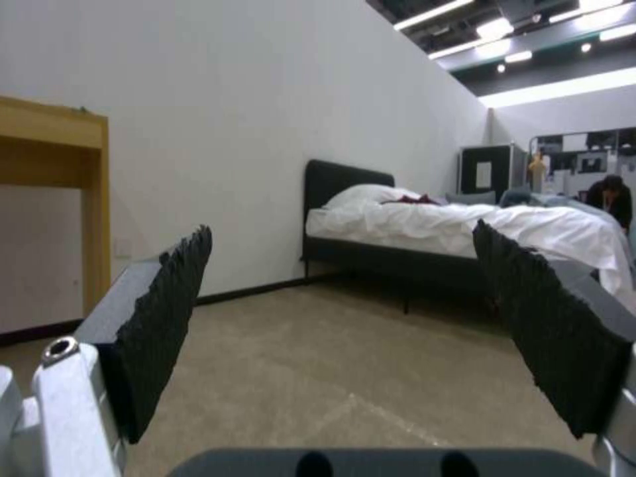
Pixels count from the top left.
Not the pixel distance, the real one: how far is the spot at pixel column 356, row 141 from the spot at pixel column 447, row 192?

234.7 centimetres

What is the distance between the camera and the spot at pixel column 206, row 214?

210.7 centimetres

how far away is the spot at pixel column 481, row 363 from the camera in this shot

147.9 centimetres

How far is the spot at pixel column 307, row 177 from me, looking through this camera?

273.8 centimetres

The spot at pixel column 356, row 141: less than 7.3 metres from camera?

yes

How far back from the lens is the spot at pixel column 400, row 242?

214.8 centimetres

